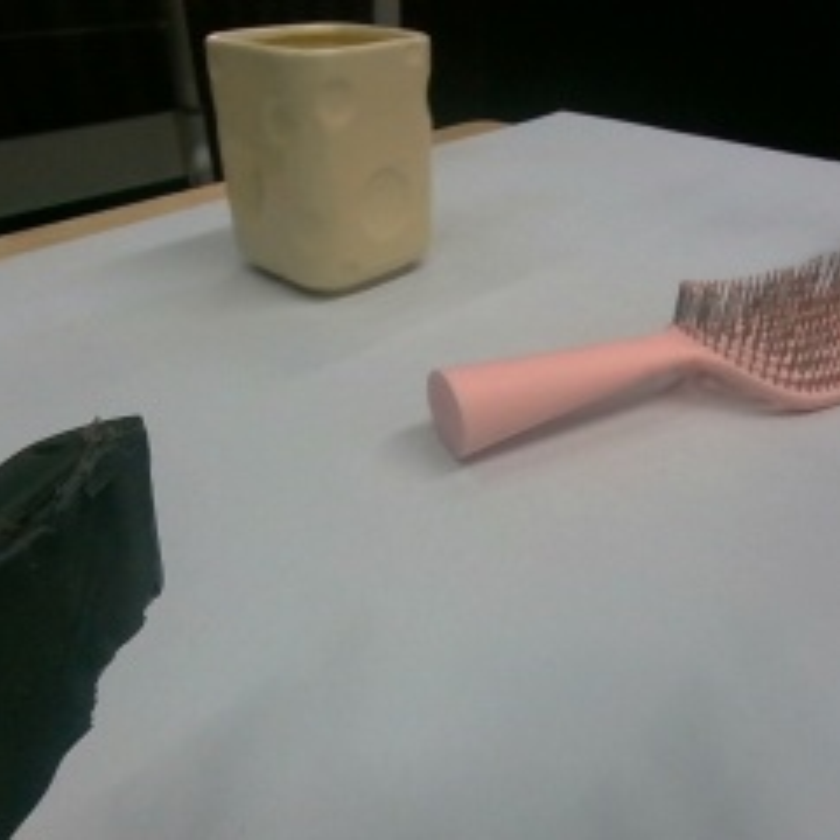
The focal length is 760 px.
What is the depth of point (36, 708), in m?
0.07
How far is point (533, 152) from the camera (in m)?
0.60
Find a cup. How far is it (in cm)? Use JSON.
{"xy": [316, 82], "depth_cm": 31.0}
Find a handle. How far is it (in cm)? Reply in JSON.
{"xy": [491, 397], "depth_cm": 24.8}
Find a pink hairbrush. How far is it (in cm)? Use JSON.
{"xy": [810, 334], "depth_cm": 30.4}
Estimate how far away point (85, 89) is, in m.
1.73
